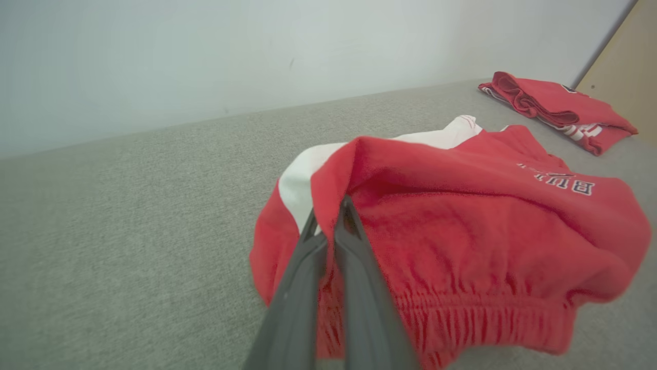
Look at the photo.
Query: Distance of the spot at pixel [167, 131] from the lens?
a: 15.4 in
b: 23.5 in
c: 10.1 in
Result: c
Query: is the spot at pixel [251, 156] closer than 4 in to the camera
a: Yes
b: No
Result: b
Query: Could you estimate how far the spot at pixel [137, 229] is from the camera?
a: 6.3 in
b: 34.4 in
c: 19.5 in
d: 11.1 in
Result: a
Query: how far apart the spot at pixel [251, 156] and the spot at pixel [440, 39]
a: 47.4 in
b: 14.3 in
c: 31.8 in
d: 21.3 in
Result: d
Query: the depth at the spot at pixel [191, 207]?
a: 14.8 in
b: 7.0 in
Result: b
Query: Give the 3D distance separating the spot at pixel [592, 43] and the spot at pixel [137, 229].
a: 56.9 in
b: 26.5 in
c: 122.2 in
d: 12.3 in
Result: a
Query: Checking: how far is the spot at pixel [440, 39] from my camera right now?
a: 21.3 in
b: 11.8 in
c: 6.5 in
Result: a
